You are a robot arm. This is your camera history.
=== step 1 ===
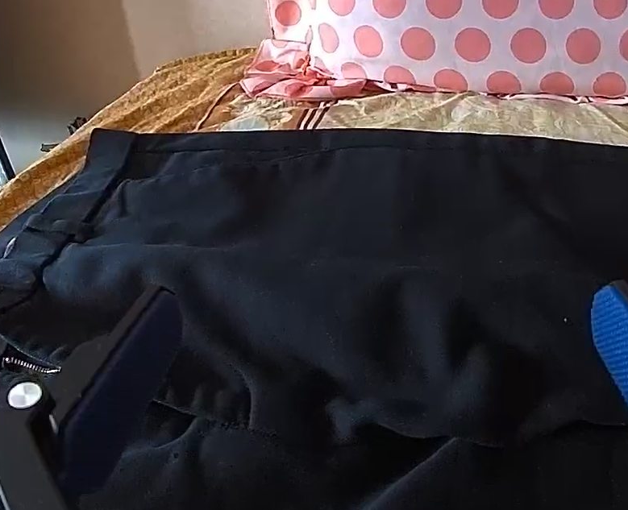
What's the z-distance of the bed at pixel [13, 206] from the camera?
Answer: about 35.1 cm
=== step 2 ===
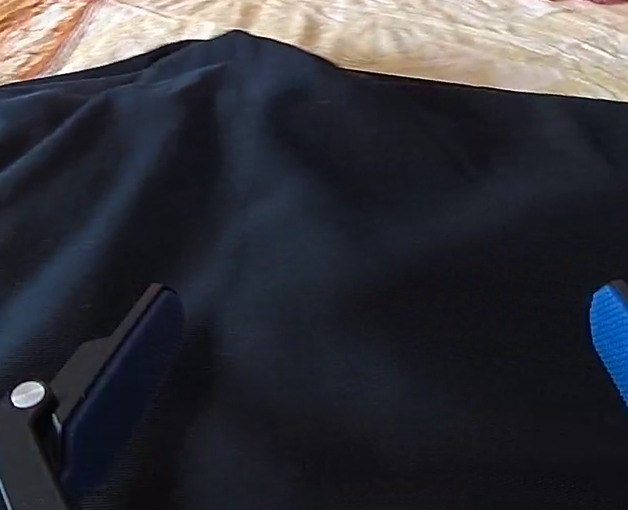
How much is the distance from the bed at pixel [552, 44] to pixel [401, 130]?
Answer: about 20.8 cm
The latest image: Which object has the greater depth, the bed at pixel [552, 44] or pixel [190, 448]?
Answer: the bed at pixel [552, 44]
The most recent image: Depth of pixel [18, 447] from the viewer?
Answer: about 6.4 cm
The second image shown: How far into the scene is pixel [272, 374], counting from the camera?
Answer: about 14.4 cm
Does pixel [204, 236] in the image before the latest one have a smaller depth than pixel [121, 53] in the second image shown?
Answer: yep
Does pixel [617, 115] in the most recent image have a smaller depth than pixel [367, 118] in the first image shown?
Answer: yep
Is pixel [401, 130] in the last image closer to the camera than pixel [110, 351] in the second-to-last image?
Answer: nope
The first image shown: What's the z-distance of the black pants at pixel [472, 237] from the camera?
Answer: about 24.4 cm
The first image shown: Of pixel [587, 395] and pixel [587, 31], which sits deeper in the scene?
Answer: pixel [587, 31]
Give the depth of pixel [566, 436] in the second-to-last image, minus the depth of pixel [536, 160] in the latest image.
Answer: -5.3 cm
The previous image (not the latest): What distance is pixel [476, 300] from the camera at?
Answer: about 18.2 cm
